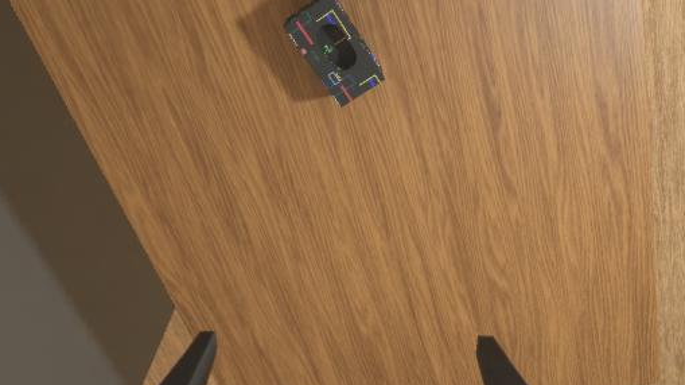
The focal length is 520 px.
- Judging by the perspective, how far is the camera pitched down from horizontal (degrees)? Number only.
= 62
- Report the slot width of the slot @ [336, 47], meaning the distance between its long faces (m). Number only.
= 0.022
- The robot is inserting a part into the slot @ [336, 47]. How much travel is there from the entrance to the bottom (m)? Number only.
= 0.014
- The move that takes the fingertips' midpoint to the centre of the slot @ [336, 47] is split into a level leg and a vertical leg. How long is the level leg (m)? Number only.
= 0.006
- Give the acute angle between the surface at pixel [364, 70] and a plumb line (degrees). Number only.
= 90
